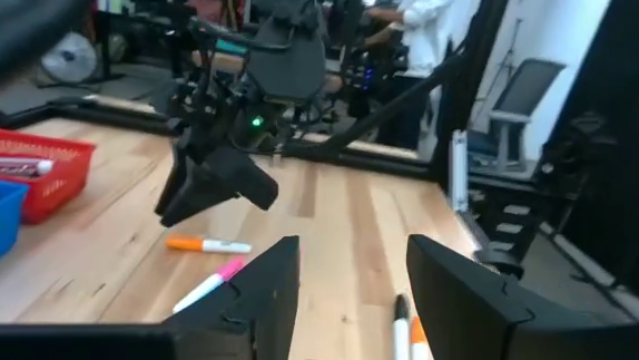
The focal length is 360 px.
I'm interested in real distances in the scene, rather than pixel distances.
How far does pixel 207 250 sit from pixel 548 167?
667mm

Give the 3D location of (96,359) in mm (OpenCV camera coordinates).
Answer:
(-22, 18, 36)

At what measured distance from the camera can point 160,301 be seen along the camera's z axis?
0.305 m

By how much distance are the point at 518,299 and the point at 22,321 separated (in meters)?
0.343

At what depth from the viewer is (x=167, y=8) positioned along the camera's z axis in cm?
363.2

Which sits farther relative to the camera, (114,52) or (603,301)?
(114,52)

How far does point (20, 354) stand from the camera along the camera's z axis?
0.116 ft

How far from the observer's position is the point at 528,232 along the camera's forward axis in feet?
2.345

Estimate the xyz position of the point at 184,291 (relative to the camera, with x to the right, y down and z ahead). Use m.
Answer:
(-0.121, 0.100, 0.320)

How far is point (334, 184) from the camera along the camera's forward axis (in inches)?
23.75

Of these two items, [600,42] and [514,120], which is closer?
[514,120]

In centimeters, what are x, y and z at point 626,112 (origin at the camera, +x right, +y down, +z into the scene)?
(182.8, -40.5, 211.5)

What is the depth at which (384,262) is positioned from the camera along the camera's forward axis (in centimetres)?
41.8

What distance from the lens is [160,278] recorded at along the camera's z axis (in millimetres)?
331

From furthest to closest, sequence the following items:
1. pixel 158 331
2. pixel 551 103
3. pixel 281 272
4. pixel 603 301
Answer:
pixel 551 103 > pixel 603 301 > pixel 281 272 > pixel 158 331

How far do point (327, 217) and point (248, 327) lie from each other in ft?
1.441

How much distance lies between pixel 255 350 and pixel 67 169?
425 mm

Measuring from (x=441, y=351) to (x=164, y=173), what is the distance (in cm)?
51.9

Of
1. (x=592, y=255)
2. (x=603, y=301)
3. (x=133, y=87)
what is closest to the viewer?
(x=603, y=301)

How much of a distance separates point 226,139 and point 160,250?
0.437ft

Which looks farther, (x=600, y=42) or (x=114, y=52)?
(x=114, y=52)

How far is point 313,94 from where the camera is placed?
0.285 metres

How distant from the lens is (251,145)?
0.364 metres
